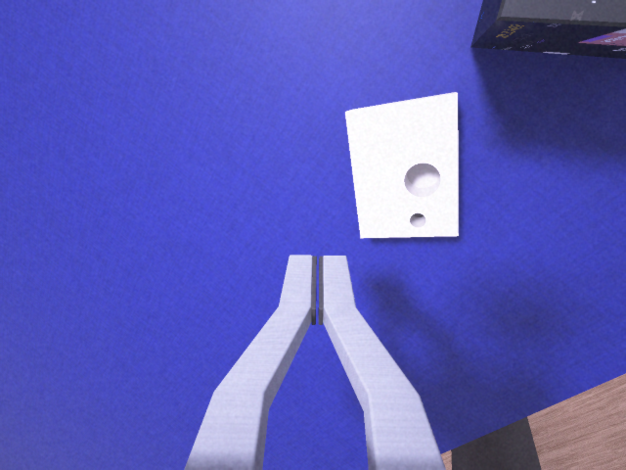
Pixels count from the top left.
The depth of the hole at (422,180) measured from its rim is 17 millimeters.
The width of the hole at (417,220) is 9 millimeters.
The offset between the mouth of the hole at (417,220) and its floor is 16 millimeters.
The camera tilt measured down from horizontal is 59°.
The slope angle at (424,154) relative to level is 0°.
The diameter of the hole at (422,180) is 18 millimeters.
